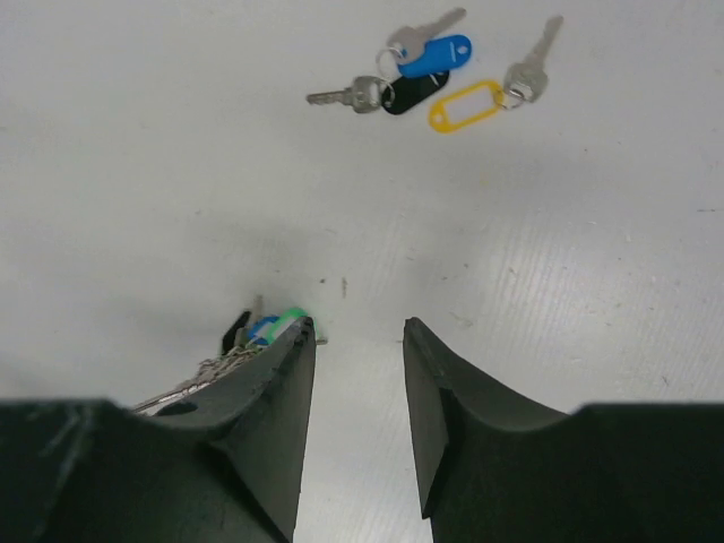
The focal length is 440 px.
Prompt: From the gripper's fingertips, is the yellow tag farther than 8.3 cm away in a straight line?
Response: yes

Prompt: Looking at this image, would you say the gripper sits to the right of the silver key at (408,40)?
Response: no

Prompt: Determine whether a 40 cm forward translation of the gripper moves the fingertips beyond the point level with the silver key at (408,40).
Response: yes

Prompt: Assume the blue-tagged key at (446,53) stays where it is. Does the gripper need to move right to align with it?
Response: yes

